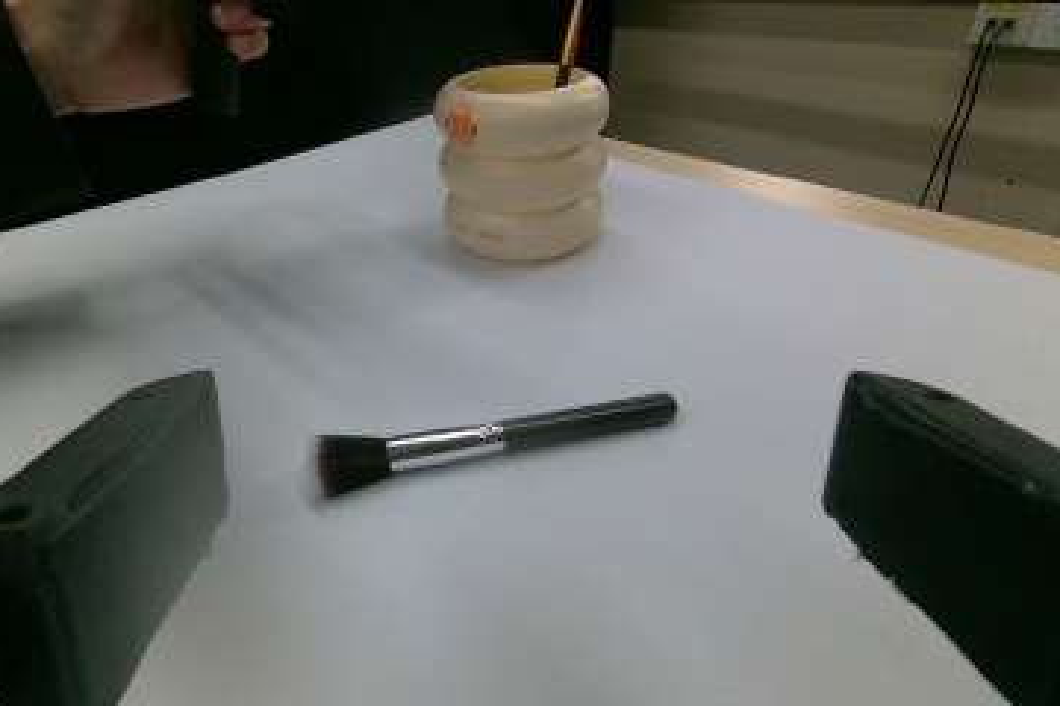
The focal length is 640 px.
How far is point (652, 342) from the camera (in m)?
0.31
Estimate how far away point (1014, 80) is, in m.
1.11
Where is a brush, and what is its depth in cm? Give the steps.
Location: (493, 439)
Opposite edges: (317, 468), (671, 423)
Size in pixels = √((671 - 317)² + (468 - 423)²) = 357 px
Physical size ≈ 14.2 cm
Depth = focal length · physical size / size in pixels = 640 · 14.2 / 357 = 25.5 cm
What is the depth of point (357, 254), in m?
0.42
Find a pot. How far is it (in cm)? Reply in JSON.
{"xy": [522, 163], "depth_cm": 35.1}
